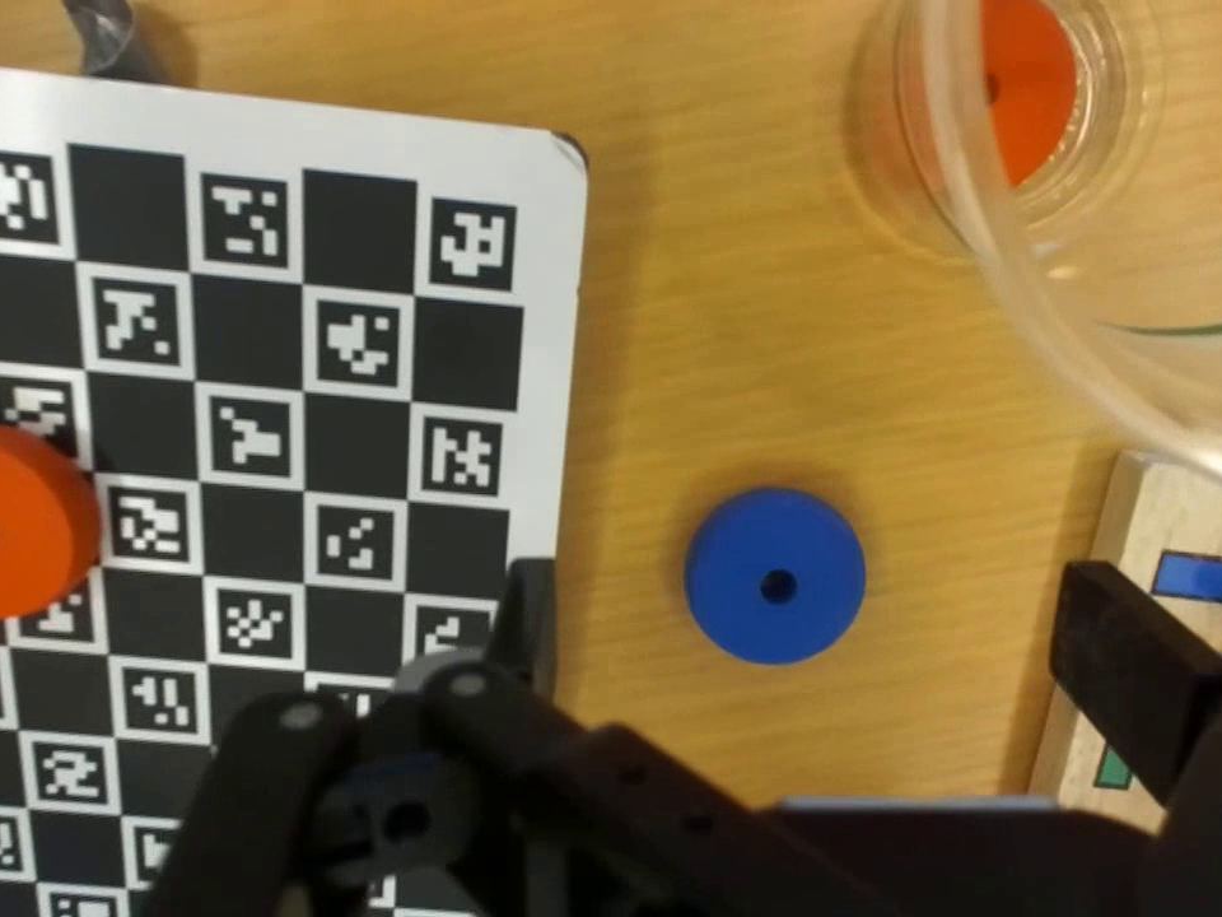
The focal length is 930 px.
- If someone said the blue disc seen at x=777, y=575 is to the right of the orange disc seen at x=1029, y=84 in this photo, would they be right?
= no
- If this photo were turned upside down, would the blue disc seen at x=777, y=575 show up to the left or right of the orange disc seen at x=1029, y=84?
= right
